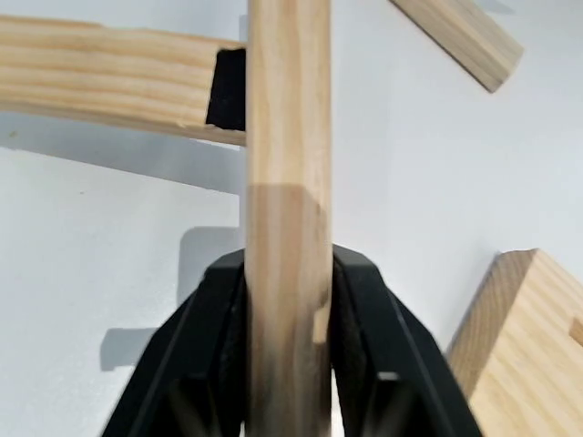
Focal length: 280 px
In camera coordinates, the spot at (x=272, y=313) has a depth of 67 mm.
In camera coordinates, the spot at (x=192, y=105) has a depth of 96 mm.
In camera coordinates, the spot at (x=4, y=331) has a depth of 114 mm.
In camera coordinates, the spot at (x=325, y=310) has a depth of 70 mm.
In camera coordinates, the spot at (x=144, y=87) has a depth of 96 mm.
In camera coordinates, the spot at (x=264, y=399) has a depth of 67 mm.
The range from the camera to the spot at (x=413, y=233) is 166 mm.
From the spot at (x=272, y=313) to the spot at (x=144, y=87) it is 89 mm.
